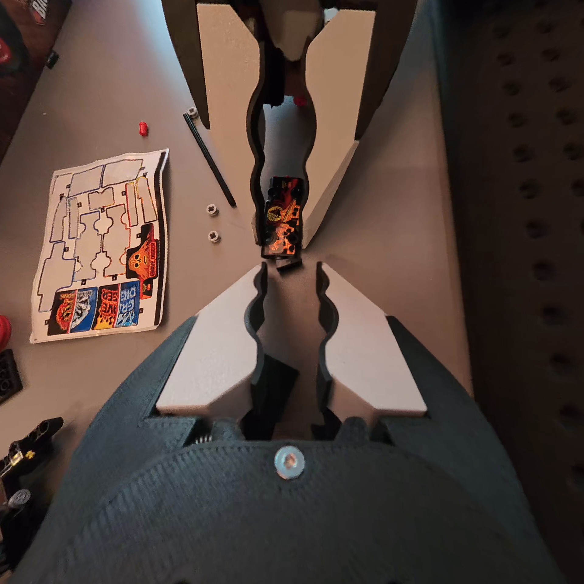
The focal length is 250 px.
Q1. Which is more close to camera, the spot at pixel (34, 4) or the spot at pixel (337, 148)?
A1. the spot at pixel (337, 148)

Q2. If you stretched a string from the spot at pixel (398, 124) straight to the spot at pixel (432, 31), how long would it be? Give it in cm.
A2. 8.3cm

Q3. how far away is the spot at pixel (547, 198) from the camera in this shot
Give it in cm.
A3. 12.4cm

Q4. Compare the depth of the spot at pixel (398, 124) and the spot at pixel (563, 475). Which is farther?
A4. the spot at pixel (398, 124)

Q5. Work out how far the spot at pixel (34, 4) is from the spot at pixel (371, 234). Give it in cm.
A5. 37.5cm

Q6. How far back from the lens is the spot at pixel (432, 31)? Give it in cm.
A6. 18.0cm

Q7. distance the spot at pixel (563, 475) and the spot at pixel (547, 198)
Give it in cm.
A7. 12.6cm

